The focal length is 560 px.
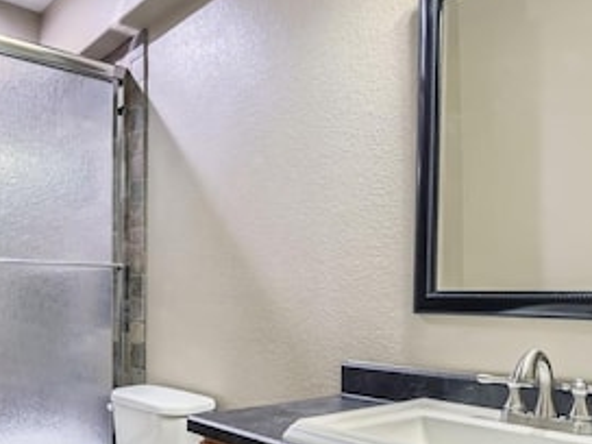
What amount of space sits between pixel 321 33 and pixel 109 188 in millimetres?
1145

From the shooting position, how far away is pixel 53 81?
2353mm

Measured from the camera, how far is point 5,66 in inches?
86.0

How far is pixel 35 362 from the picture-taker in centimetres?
210

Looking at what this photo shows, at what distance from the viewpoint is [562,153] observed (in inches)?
56.7

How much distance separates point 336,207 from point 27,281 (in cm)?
128

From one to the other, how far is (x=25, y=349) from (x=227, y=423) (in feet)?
4.23

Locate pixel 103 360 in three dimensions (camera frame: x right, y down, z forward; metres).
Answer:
(-0.86, 0.61, 2.34)

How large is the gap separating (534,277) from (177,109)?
1.45 m

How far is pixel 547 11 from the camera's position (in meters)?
1.49

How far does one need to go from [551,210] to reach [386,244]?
0.38m

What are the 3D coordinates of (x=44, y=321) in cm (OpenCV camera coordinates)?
(-105, 41, 216)

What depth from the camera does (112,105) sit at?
8.30 ft

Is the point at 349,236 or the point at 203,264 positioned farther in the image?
the point at 203,264

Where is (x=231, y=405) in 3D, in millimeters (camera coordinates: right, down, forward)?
(-233, 656, 1951)

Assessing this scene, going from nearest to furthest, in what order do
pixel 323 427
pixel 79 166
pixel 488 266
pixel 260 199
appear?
pixel 323 427 → pixel 488 266 → pixel 260 199 → pixel 79 166

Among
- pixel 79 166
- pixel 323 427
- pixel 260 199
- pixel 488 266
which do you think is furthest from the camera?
pixel 79 166

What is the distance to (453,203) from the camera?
1562 millimetres

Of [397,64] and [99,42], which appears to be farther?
[99,42]

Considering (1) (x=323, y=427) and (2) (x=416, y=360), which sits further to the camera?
(2) (x=416, y=360)

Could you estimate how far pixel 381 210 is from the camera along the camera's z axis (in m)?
1.66

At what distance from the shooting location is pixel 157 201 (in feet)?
7.73

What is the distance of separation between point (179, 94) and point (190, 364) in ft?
3.54
